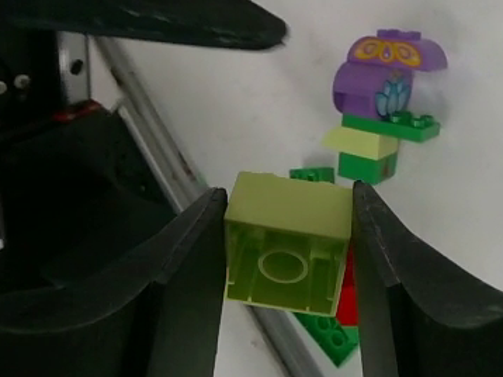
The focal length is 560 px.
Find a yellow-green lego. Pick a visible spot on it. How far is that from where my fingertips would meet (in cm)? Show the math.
Where the fingertips would meet: pixel (291, 197), depth ~ 14.9 cm
Yellow-green lego: pixel (350, 141), depth ~ 40.0 cm
Ahead = object depth - fingertip depth = 40.0 - 14.9 = 25.1 cm
Right of the fingertips ~ 3.4 cm
Down from the fingertips ~ -0.8 cm
Straight-line distance = sqrt(ahead**2 + right**2 + down**2) = sqrt(25.1**2 + 3.4**2 + (-0.8)**2) = 25.3 cm
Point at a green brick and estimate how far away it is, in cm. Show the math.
Location: (406, 127)
Edges: (346, 115), (439, 131)
Span in pixels = sqrt((439 - 346)**2 + (131 - 115)**2) = 94 px
Physical span ~ 6.5 cm
Distance from the camera = focal length * physical span / span in pixels = 560 * 6.5 / 94 = 38.7 cm
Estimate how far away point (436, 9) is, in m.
0.413
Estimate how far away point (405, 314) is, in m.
0.068
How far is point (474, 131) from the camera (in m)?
0.390
